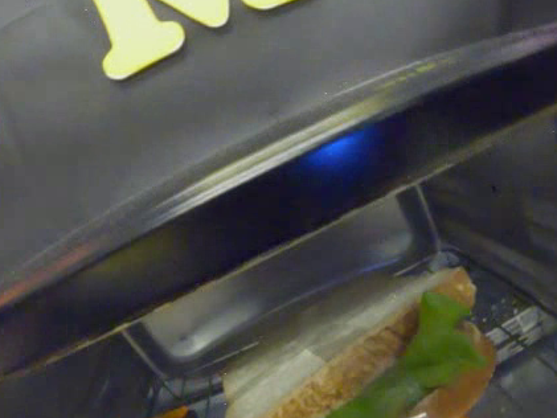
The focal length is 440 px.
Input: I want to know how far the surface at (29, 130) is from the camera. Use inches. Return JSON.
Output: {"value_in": 19.5}
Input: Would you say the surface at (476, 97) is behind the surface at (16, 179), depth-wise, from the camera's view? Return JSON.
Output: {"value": false}
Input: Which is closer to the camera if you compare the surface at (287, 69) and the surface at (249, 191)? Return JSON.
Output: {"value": "surface at (249, 191)"}
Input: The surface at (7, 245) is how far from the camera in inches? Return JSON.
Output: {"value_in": 19.3}
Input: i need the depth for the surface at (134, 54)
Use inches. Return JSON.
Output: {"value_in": 20.2}
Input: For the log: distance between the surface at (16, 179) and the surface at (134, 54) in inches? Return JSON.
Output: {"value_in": 9.6}
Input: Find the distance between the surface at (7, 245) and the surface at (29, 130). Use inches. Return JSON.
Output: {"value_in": 7.0}
